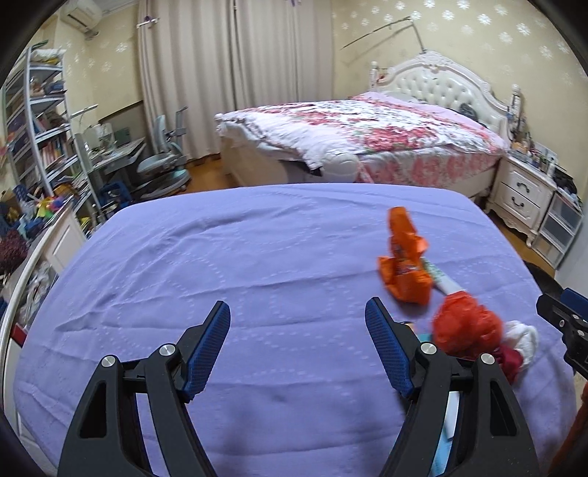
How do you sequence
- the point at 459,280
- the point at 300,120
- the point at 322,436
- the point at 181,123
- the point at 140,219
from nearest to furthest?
the point at 322,436, the point at 459,280, the point at 140,219, the point at 300,120, the point at 181,123

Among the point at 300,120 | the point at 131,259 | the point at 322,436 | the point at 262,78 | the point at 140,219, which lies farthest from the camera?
the point at 262,78

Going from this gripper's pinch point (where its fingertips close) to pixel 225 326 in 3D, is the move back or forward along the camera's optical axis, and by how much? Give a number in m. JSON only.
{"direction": "back", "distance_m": 0.023}

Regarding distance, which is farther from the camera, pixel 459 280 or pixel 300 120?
pixel 300 120

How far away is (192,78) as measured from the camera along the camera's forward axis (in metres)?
1.80

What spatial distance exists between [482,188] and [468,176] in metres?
0.45

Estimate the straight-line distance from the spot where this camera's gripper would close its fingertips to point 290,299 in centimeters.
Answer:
7.5

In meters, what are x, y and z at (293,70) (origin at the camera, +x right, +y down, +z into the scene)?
(-0.043, -2.254, 2.231)

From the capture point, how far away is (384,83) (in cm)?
208.1

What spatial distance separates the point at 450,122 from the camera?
116.2 cm

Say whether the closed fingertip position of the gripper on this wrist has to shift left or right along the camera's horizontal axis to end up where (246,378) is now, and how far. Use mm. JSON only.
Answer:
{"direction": "left", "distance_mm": 38}

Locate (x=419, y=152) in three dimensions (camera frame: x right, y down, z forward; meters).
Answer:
(0.435, -0.336, 0.664)

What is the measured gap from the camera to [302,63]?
2201mm

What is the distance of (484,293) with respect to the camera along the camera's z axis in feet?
0.59

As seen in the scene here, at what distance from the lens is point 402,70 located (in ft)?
5.77

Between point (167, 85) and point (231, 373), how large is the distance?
9.220ft

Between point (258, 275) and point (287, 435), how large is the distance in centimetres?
15.5

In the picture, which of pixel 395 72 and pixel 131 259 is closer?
pixel 131 259

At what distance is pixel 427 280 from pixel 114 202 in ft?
6.27

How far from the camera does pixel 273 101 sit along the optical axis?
2403 mm

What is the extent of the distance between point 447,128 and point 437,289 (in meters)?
1.35

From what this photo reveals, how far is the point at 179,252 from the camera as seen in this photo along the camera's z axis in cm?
26.1

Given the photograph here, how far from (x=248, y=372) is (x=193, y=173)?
2.62m

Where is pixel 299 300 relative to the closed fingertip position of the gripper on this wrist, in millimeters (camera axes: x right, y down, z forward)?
(3, 14, 72)

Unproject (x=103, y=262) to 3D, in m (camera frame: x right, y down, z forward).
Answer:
(-0.303, 0.024, 0.255)

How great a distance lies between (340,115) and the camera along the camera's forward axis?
1.02 m

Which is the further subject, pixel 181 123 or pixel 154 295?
pixel 181 123
